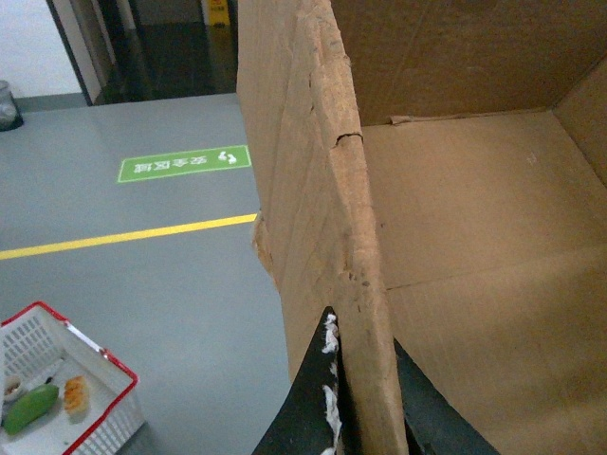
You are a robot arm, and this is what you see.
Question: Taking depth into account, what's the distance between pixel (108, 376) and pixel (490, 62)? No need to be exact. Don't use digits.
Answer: One hundred twelve centimetres

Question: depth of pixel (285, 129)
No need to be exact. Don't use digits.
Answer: Thirteen centimetres

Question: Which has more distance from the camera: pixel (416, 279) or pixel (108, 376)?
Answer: Pixel (108, 376)

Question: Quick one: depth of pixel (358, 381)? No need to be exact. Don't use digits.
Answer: Eight centimetres

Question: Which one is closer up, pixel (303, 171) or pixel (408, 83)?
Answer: Pixel (303, 171)

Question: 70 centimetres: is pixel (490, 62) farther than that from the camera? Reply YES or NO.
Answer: NO

